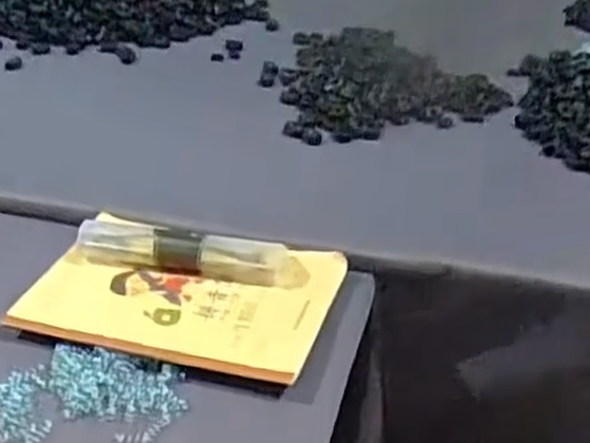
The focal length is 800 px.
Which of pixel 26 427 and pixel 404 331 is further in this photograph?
pixel 404 331

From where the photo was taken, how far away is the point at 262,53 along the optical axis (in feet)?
3.333

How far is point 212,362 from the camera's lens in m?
0.524

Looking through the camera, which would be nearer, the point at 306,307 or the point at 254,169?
the point at 306,307

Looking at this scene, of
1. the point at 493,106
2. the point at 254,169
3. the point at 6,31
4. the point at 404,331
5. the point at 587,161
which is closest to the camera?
the point at 404,331

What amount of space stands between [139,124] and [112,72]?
130 millimetres

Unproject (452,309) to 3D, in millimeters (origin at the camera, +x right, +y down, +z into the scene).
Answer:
(126, 71, 645)

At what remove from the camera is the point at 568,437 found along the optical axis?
68.8cm

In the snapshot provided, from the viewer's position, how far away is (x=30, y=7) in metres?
1.051

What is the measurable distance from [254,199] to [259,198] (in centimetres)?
1.6

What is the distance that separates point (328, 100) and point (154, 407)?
0.440 meters

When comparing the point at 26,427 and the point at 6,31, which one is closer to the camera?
the point at 26,427

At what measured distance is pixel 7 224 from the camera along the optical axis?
2.292ft

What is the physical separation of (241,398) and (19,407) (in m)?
0.138

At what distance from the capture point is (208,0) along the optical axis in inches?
44.27

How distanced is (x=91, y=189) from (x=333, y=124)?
62.1 cm

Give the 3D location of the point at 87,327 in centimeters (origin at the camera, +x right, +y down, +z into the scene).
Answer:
(-14.1, 7.2, 54.8)

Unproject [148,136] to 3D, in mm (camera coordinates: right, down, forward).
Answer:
(-216, -125, 1182)

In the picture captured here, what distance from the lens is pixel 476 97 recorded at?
875 millimetres

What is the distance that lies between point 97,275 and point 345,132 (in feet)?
1.003

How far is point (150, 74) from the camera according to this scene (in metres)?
1.038

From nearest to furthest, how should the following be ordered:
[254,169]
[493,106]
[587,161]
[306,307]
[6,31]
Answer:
1. [306,307]
2. [587,161]
3. [493,106]
4. [6,31]
5. [254,169]

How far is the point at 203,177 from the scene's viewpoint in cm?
127.2
